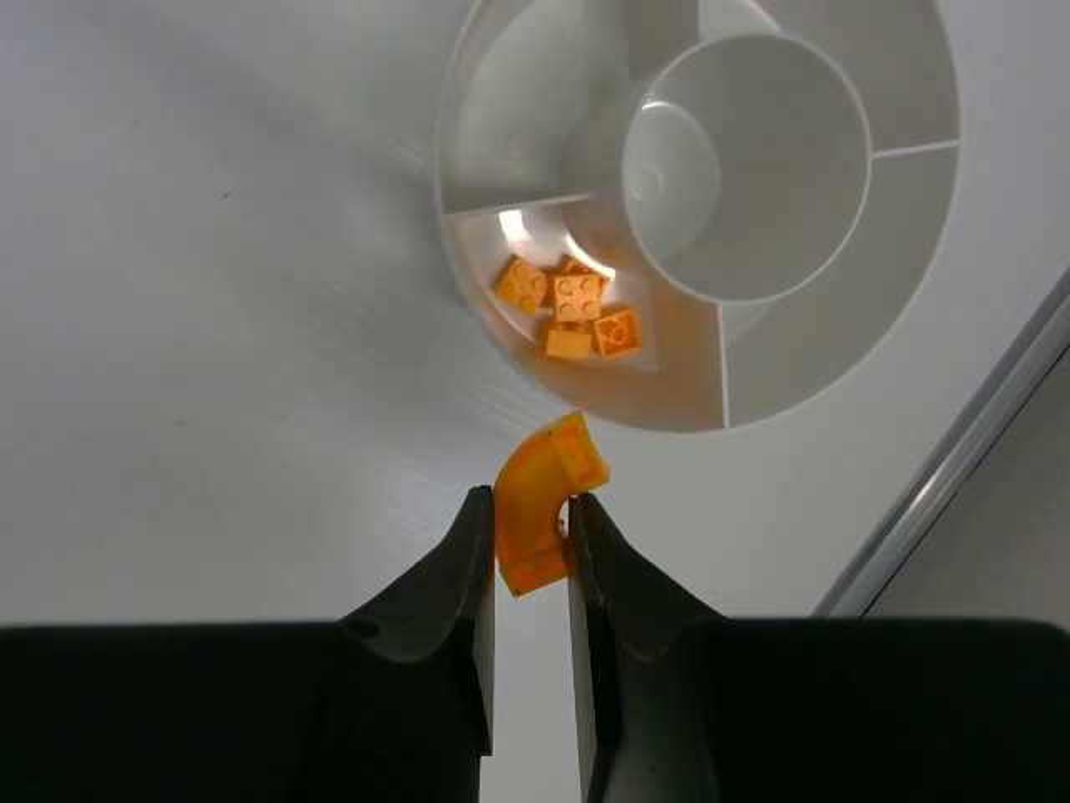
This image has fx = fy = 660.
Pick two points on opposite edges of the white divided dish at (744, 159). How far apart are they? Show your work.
Physical size ≈ 14.5 cm
Edge pixels: (442, 215), (945, 215)
Size in pixels = 945 − 442 = 503 px
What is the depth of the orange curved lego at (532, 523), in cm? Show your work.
Physical size ≈ 4.3 cm
Edge pixels: (506, 584), (581, 414)
Size in pixels = √((581 − 506)² + (584 − 414)²) = 186 px
Depth = focal length × physical size ÷ size in pixels = 660 × 4.3 ÷ 186 = 15.3 cm
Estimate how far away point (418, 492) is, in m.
0.293
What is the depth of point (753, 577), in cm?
33.2
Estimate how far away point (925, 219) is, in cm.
19.3
